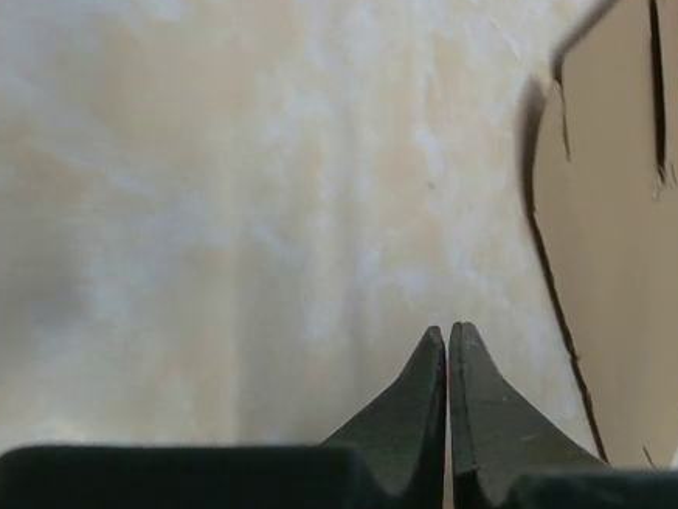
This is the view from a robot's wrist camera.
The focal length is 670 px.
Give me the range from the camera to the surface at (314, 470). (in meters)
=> 0.034
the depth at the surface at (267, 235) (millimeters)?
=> 220
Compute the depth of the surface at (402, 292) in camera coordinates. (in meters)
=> 0.270
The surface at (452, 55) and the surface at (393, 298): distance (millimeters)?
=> 113
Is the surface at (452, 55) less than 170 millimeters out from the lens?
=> No
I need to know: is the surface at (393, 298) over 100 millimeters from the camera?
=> Yes
